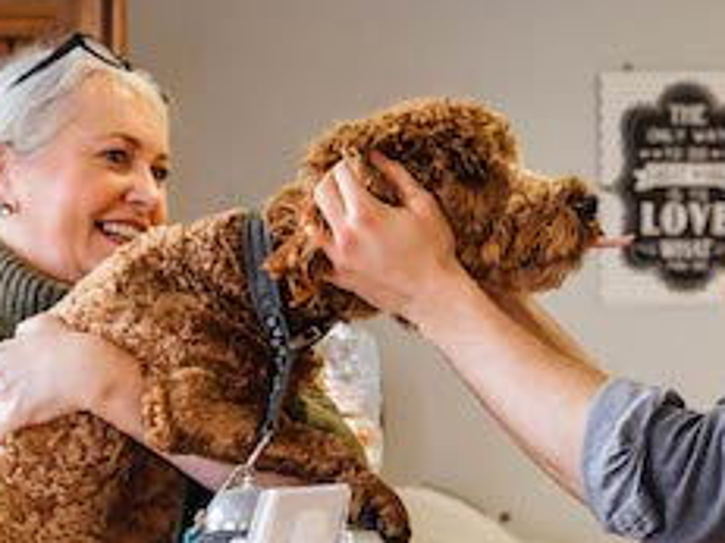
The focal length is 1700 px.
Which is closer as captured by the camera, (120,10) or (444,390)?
(120,10)

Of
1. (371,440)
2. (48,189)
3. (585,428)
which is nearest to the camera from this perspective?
(585,428)

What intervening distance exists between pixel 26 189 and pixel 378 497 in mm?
612

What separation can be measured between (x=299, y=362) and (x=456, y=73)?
2.46 m

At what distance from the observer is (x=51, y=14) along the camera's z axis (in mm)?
3458

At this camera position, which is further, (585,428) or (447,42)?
(447,42)

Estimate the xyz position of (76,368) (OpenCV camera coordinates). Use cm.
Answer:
(-24, 8, 145)

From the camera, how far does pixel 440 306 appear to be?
4.68ft

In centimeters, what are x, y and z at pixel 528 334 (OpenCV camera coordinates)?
(15, 6, 150)

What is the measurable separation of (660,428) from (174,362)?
416 mm

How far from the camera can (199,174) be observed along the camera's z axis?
390 centimetres

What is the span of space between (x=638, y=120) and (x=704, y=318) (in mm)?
480

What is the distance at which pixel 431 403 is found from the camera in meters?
3.86

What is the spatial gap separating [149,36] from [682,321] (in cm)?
139

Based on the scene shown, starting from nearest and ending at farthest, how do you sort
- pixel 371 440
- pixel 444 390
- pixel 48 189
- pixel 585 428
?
1. pixel 585 428
2. pixel 48 189
3. pixel 371 440
4. pixel 444 390

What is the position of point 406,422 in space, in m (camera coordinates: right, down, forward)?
(0.10, 0.34, 3.86)

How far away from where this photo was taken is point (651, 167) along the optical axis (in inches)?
156

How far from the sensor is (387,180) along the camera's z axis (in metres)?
1.47

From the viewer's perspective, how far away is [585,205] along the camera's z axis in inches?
61.5

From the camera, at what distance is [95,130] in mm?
1799

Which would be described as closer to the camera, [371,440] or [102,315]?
[102,315]

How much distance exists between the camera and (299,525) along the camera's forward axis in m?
1.16

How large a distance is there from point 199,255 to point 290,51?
2.47m
